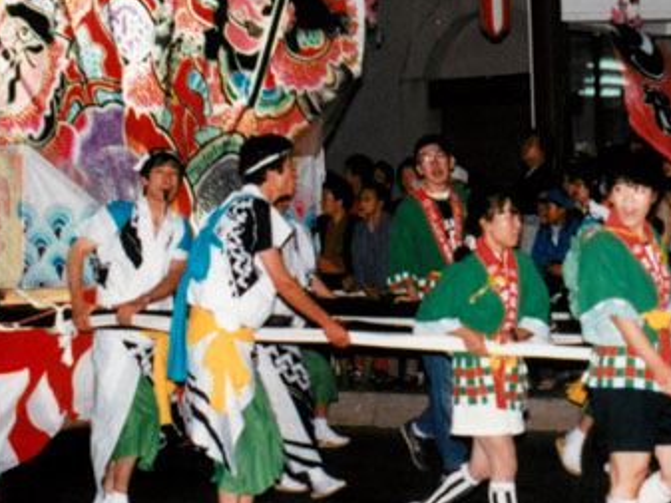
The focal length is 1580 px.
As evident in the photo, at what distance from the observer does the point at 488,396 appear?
6329 millimetres

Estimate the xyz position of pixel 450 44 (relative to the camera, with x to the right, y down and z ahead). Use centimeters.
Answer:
(148, -265, 2009)

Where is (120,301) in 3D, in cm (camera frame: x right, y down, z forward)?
(-102, 23, 759)

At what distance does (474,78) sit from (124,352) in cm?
1281

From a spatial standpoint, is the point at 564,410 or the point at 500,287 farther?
the point at 564,410

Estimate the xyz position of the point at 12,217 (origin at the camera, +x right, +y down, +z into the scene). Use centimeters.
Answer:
(-155, -17, 771)

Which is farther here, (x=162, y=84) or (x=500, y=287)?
(x=162, y=84)

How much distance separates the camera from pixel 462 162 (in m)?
20.0

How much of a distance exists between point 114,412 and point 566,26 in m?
10.7

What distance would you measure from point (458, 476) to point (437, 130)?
13.8m

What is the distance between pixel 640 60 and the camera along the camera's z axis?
794 centimetres

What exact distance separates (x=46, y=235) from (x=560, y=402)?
4.15 metres

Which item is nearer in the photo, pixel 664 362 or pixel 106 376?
pixel 664 362

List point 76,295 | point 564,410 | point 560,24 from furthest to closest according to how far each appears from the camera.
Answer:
point 560,24 → point 564,410 → point 76,295

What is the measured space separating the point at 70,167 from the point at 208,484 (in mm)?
1986

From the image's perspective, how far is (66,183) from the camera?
7892 millimetres

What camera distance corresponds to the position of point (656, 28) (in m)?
17.4

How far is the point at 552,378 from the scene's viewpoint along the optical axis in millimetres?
11284

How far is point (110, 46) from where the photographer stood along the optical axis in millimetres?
8151

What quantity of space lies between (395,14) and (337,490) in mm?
12799

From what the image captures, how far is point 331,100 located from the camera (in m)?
9.43

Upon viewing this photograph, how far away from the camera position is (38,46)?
7829 millimetres

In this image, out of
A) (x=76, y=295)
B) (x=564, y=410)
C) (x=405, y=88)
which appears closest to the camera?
(x=76, y=295)
